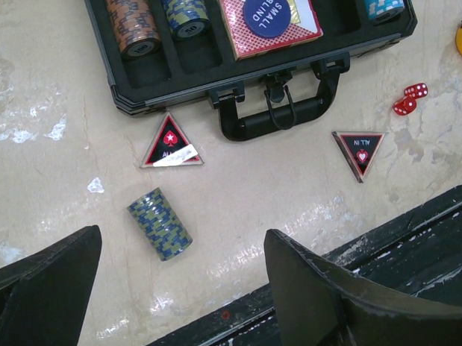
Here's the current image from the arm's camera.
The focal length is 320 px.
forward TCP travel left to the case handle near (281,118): 204 millimeters
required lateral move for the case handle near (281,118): right
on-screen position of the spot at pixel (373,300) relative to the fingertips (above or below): below
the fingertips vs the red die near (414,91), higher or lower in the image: lower
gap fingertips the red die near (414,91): 386 millimeters
